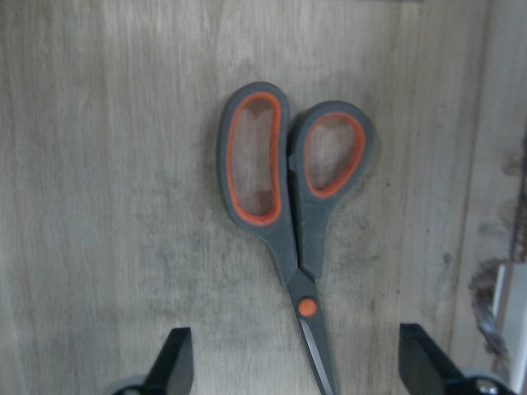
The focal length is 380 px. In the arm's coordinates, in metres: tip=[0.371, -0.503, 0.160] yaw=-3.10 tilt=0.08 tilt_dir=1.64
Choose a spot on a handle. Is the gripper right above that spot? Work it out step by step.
Handle: pixel (272, 225)
Spot straight below the gripper: (287, 290)
Gap right in the picture ~ -0.007 m
Gap up in the picture ~ 0.038 m
Picture right, in the arm's axes = (cos(yaw), sin(yaw)) = (cos(-3.10), sin(-3.10)) = (-0.999, -0.042)
Picture up, in the arm's axes = (-sin(yaw), cos(yaw)) = (0.042, -0.999)
Move = gap right * picture right + gap up * picture up = -0.007 * (-0.999, -0.042) + 0.038 * (0.042, -0.999) = (0.009, -0.038) m
Target = tip + move = (0.371, -0.503) + (0.009, -0.038) = (0.380, -0.541) m
Distance to move = sqrt(0.009**2 + (-0.038)**2) = 0.039 m
Lined up (within 0.02 m)? 0.039 >= 0.02, so no
